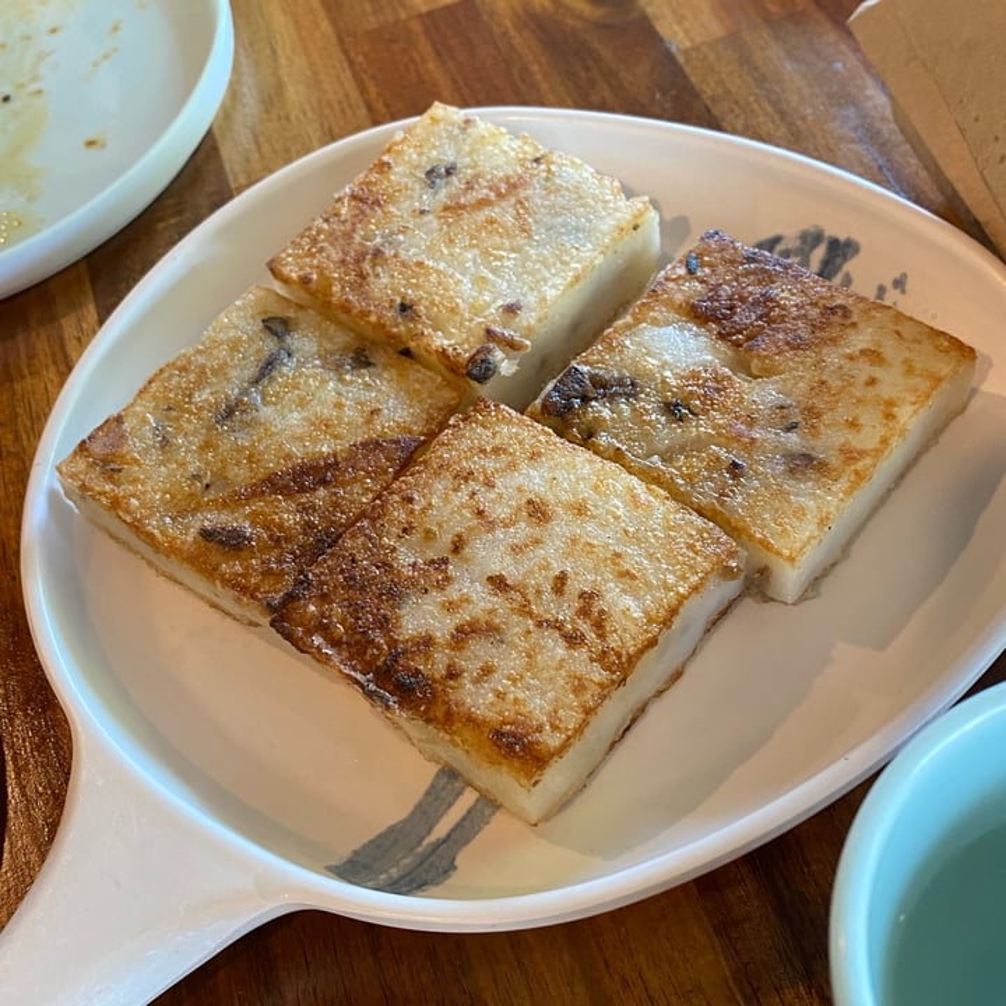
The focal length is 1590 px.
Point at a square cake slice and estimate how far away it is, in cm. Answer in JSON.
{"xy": [516, 604], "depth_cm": 27.8}
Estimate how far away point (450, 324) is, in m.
0.314
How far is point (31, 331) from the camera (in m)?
0.354
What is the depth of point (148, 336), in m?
0.339
